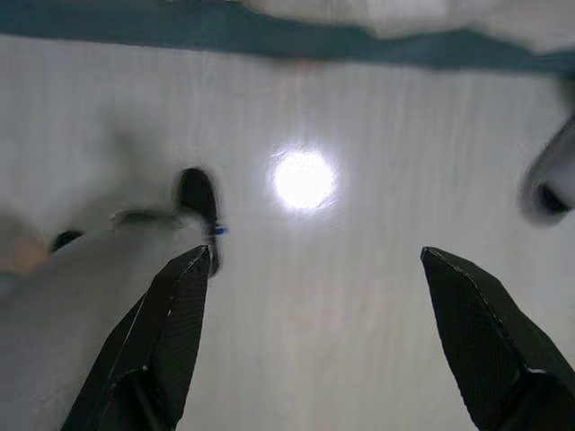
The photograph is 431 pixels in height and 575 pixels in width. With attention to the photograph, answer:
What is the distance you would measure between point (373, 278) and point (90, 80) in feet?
2.02

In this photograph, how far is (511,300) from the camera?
0.08 m

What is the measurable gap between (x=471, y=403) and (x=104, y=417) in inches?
3.02

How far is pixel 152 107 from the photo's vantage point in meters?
0.61

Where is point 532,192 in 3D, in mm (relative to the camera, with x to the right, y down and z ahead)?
(516, -38, 760)

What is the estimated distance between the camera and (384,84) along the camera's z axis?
668 millimetres

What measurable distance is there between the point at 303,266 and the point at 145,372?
63.2 centimetres

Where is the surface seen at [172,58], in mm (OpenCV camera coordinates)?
(-190, -251, 599)

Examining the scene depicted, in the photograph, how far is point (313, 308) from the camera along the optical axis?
27.85 inches

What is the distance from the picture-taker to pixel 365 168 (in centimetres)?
67.2

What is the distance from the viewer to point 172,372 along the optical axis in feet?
0.25

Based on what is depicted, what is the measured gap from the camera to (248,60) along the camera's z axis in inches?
24.38

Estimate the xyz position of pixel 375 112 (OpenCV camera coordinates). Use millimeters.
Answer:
(164, -181, 670)

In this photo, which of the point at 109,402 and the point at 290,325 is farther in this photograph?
the point at 290,325

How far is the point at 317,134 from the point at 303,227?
0.17 meters

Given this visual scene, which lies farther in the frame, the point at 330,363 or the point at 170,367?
the point at 330,363

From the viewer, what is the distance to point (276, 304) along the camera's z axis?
0.69 meters

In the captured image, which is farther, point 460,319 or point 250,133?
point 250,133

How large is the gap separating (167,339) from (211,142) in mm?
585

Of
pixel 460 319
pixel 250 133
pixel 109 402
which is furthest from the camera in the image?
pixel 250 133

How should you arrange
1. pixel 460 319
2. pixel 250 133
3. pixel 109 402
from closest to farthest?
pixel 109 402 → pixel 460 319 → pixel 250 133

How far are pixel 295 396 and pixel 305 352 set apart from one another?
0.10m

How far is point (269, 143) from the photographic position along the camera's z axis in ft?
2.13
